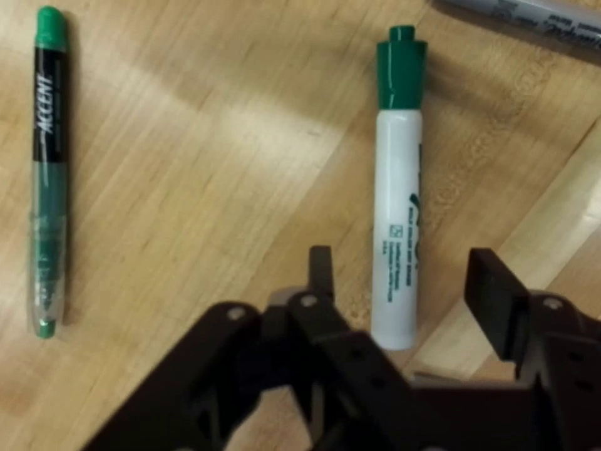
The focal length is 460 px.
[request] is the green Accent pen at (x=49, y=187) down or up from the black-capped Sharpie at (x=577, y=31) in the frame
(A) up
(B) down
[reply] (B)
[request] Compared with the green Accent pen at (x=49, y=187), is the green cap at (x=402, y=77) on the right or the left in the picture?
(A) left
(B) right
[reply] (B)
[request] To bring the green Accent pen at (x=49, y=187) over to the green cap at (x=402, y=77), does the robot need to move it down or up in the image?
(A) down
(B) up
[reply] (B)
